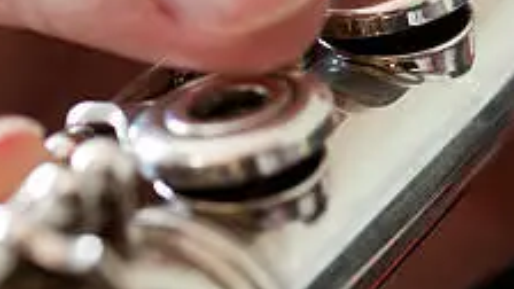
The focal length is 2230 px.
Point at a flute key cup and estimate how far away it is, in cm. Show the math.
Location: (239, 147)
Endpoints: (131, 147), (324, 145)
Size in the image = √((324 − 131)² + (147 − 145)²) = 193 px
Real size ≈ 1.7 cm
Distance = focal length × real size / size in the image = 2230 × 1.7 / 193 = 19.6 cm
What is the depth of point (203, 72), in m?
0.210
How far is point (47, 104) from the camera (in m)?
0.282
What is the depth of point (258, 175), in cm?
19.4
